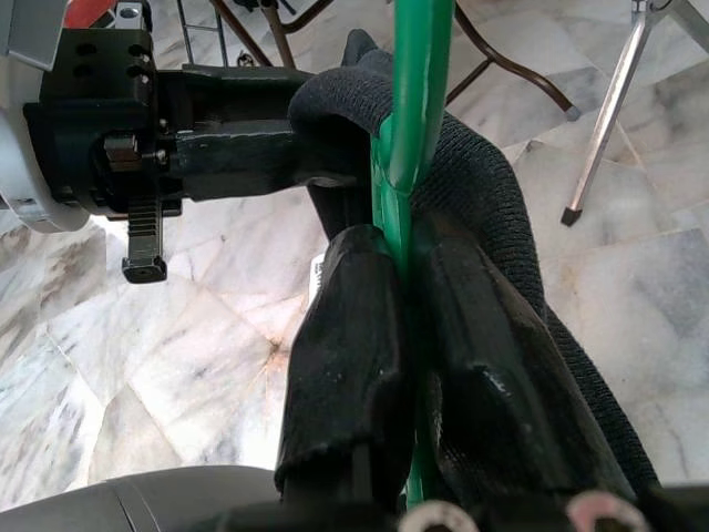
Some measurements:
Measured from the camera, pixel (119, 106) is 12.3 centimeters away.
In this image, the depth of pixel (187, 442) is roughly 105.1 centimeters.
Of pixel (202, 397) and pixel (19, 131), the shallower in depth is pixel (19, 131).
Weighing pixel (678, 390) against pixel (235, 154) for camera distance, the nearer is pixel (235, 154).
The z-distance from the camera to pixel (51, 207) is 13.6 centimeters.
